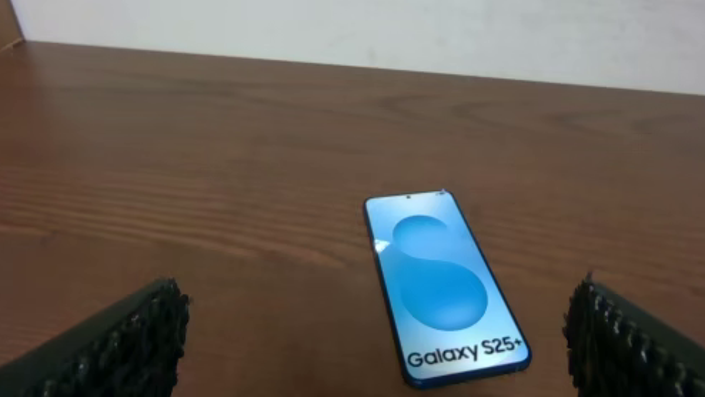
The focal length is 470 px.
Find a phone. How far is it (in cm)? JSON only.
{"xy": [458, 337], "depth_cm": 26.9}
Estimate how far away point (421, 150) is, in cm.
45.7
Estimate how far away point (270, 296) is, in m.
0.30
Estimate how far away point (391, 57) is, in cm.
61.6
